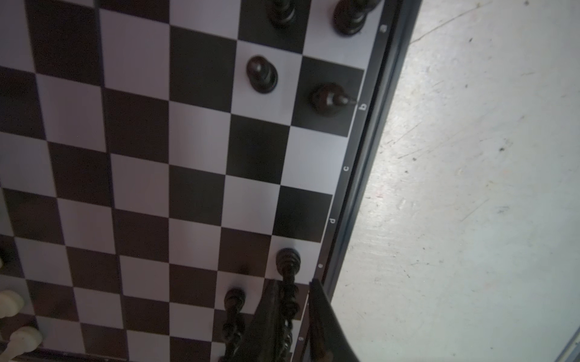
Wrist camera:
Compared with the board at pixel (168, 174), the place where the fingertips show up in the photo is lower.
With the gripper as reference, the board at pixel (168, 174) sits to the left.
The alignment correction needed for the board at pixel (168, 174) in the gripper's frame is 6.0 cm left and 4.5 cm up.
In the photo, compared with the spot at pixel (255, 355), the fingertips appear higher.
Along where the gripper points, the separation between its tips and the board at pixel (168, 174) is 2.9 cm.
